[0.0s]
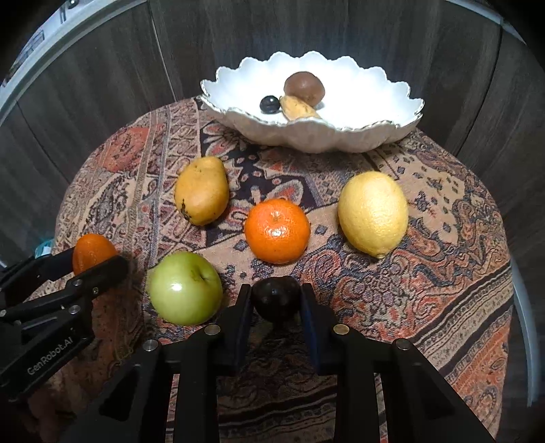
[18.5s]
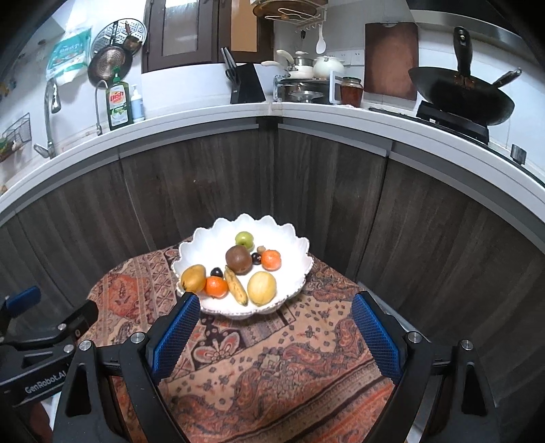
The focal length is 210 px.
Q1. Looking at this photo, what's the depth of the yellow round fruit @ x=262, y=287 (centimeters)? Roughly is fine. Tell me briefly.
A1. The distance between the lens and the yellow round fruit @ x=262, y=287 is 37 cm.

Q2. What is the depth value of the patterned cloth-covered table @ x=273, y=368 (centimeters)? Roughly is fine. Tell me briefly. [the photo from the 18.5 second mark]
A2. The camera is separated from the patterned cloth-covered table @ x=273, y=368 by 29 cm.

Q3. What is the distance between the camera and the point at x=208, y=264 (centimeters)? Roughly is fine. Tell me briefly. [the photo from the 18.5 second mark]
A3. The distance from the camera to the point at x=208, y=264 is 47 cm.

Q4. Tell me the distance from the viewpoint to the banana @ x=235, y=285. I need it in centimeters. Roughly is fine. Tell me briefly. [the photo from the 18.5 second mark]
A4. In camera coordinates, the banana @ x=235, y=285 has a depth of 39 cm.

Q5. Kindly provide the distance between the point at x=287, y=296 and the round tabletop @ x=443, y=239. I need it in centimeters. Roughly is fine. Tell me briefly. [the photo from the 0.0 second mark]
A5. A string stretched from the point at x=287, y=296 to the round tabletop @ x=443, y=239 would measure 16 cm.

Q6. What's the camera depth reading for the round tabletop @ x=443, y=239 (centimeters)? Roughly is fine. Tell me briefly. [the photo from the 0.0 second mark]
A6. Relative to the camera, the round tabletop @ x=443, y=239 sits at a depth of 15 cm.

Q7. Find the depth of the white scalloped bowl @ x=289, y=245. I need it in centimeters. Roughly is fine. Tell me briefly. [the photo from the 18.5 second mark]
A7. The camera sees the white scalloped bowl @ x=289, y=245 at a depth of 48 cm.

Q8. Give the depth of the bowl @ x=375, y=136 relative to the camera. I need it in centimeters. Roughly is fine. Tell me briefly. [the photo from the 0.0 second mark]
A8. The distance from the camera to the bowl @ x=375, y=136 is 15 cm.

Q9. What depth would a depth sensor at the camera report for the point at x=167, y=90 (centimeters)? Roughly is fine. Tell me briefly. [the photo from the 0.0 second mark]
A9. The range from the camera to the point at x=167, y=90 is 34 cm.

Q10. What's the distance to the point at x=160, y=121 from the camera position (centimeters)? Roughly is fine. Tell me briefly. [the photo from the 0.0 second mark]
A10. The camera sees the point at x=160, y=121 at a depth of 29 cm.

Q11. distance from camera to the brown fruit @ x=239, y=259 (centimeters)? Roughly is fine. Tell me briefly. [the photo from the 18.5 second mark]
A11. From where the picture was taken, the brown fruit @ x=239, y=259 is about 43 cm away.

